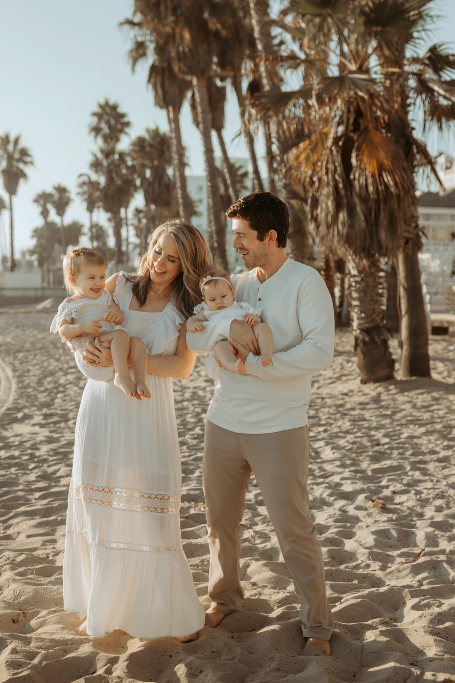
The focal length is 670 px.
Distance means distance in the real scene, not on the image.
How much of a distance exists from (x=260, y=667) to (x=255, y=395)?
1.17 meters

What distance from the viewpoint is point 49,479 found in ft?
19.2

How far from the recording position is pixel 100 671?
9.26 ft

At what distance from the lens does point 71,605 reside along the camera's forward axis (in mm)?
3208

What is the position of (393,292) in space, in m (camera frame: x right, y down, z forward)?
(4.05, -1.19, 16.37)

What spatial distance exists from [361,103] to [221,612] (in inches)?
292

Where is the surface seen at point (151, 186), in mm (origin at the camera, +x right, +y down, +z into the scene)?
(-3973, -8094, 34569)

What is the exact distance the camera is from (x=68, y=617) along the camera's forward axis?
337cm

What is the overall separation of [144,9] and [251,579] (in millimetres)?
20517

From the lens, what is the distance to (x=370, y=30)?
8.50 meters

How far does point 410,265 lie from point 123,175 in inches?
1311

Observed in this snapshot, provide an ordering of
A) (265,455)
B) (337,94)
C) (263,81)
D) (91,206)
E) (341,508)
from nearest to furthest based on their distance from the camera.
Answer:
(265,455), (341,508), (337,94), (263,81), (91,206)

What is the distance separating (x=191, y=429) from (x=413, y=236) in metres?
4.72

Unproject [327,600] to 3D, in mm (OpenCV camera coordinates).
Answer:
(484, 1249, 3271)

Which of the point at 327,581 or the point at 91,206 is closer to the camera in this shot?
the point at 327,581

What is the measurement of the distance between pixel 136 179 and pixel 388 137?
112 feet

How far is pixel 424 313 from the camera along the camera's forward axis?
34.4 feet

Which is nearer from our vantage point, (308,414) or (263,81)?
(308,414)

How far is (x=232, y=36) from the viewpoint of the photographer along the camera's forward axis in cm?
2006

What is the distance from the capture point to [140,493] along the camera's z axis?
3.05 meters

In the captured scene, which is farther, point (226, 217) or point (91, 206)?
point (91, 206)

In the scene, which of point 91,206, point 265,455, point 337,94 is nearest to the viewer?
point 265,455

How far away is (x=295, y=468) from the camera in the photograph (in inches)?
115
